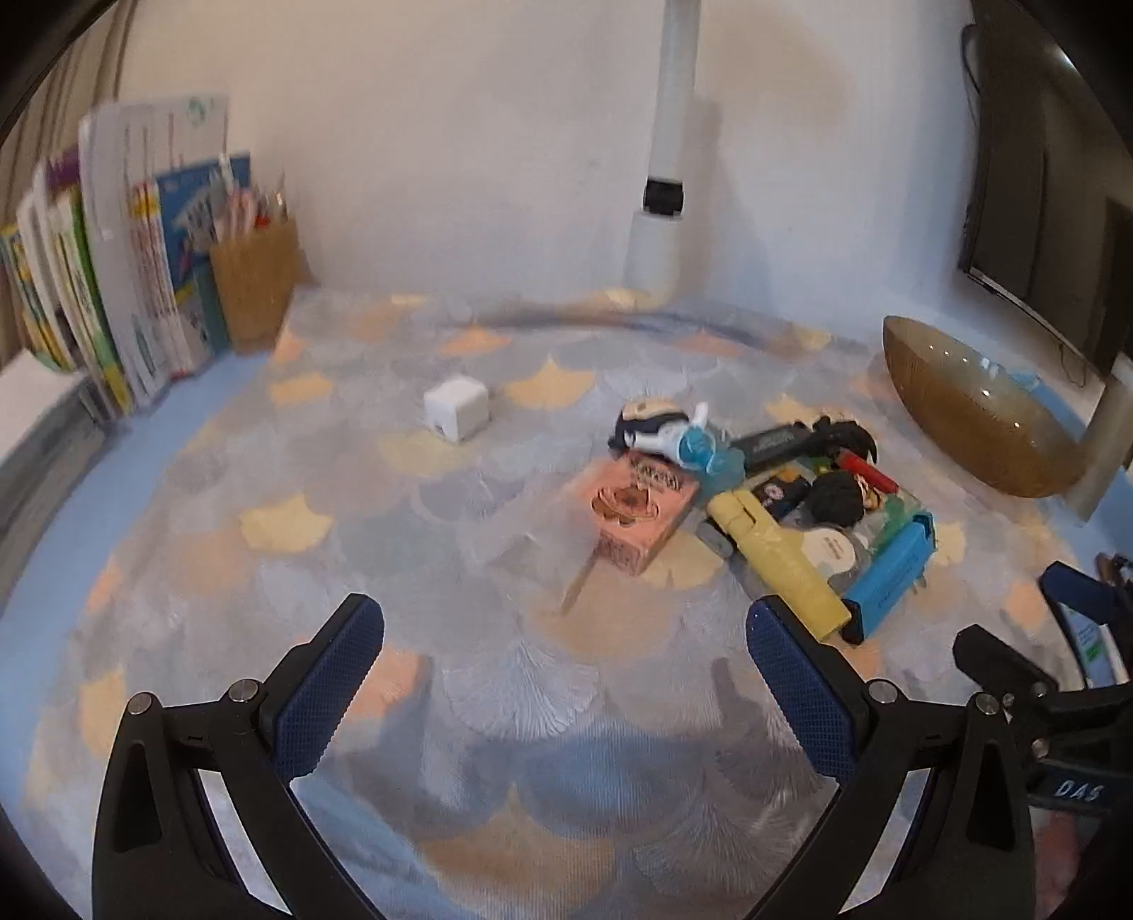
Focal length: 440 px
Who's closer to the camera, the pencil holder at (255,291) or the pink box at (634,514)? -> pink box
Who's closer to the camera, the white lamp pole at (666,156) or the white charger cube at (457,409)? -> white charger cube
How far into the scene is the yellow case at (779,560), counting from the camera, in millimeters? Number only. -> 155
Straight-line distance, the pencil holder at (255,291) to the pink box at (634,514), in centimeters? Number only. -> 38.5
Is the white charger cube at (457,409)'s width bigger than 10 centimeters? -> No
